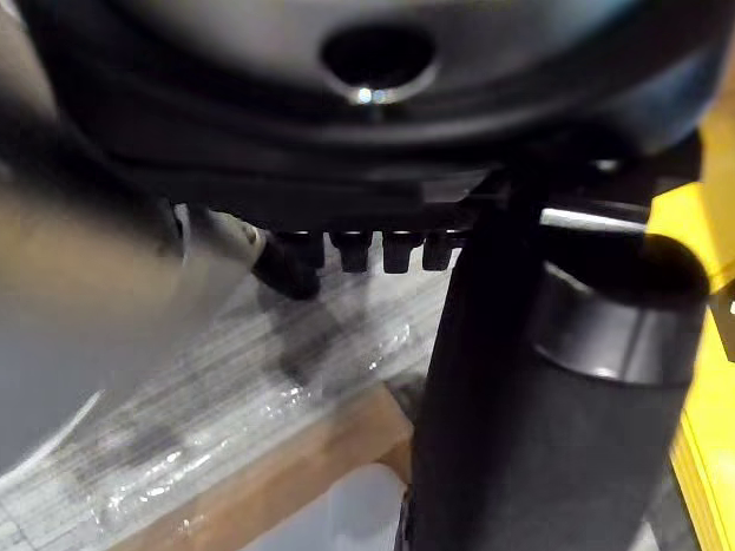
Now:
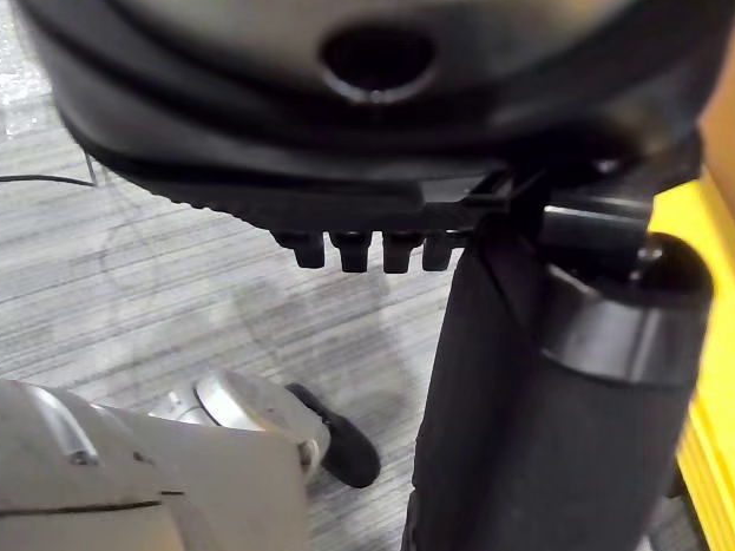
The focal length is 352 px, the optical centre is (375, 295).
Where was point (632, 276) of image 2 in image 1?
on the gripper
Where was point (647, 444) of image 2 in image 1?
on the gripper
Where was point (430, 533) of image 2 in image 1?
on the gripper
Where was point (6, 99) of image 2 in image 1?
out of view
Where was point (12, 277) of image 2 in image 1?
out of view
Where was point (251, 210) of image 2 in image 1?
on the gripper
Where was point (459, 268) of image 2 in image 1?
on the gripper
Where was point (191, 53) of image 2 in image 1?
on the gripper
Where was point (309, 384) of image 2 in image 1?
hidden
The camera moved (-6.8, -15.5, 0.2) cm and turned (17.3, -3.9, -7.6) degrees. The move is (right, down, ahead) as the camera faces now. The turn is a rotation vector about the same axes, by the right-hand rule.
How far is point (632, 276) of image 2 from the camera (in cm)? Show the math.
Same point in image 1: it moves with the camera, so can't triangulate
Depth ~ 4.9 cm
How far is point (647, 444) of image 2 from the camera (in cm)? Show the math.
Same point in image 1: it moves with the camera, so can't triangulate
Depth ~ 4.5 cm
